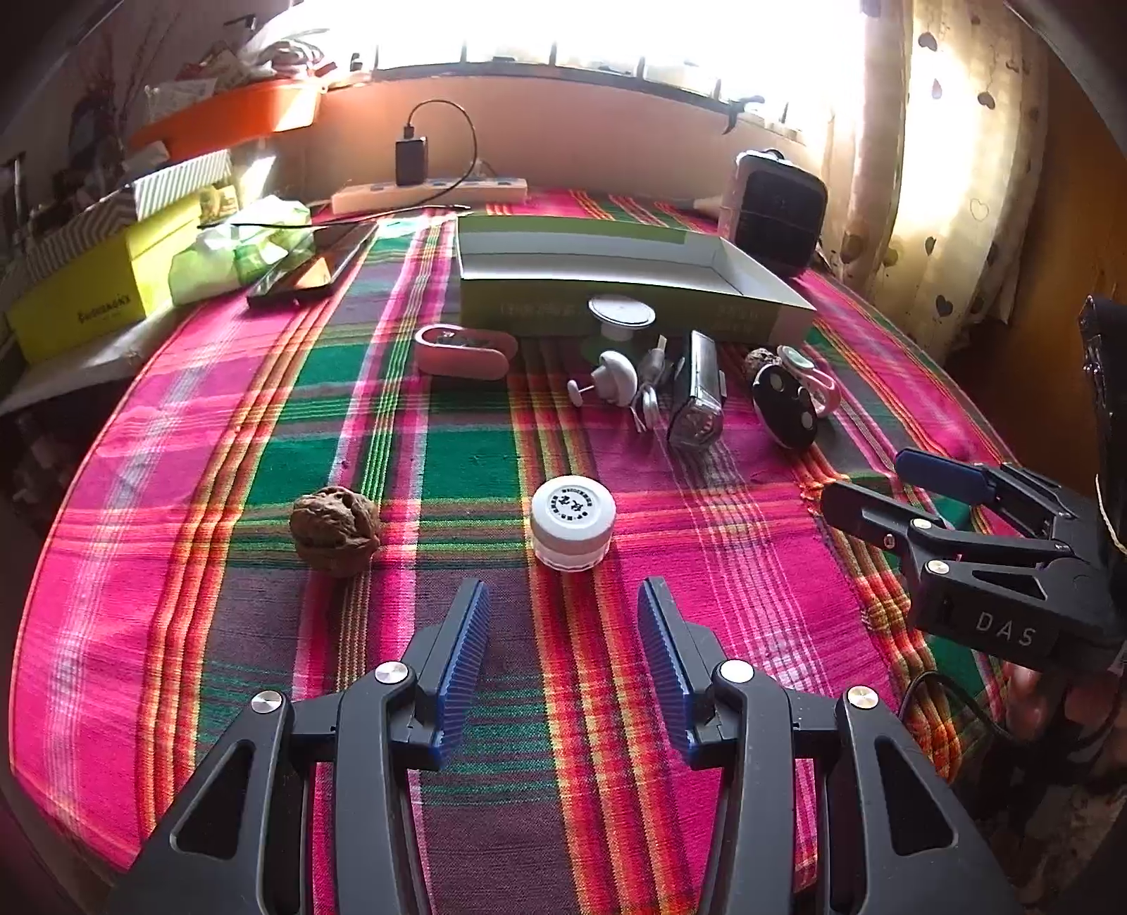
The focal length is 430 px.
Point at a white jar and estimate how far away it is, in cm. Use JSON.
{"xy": [573, 521], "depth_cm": 13.1}
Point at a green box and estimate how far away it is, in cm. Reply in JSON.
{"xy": [540, 302], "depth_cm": 21.5}
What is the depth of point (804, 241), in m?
0.368
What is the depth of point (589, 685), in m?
0.115
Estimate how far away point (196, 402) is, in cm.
17.4
